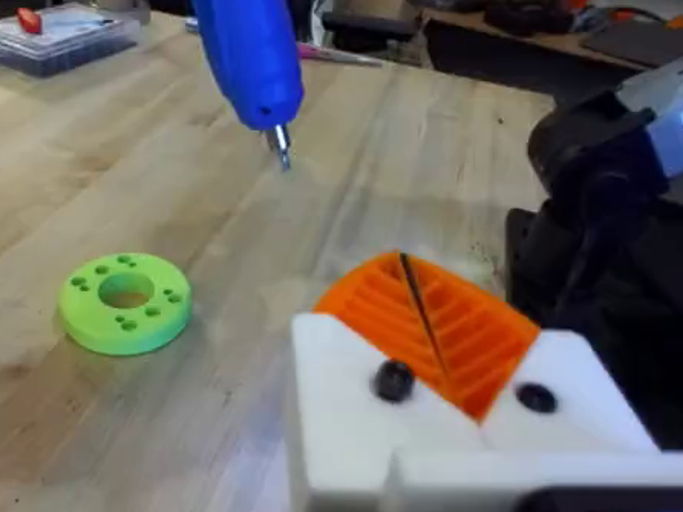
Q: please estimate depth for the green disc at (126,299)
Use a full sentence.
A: The estimated depth of the green disc at (126,299) from the camera is 39.9 centimetres.
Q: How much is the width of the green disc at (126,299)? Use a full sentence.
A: The green disc at (126,299) is approximately 8.6 centimetres in width.
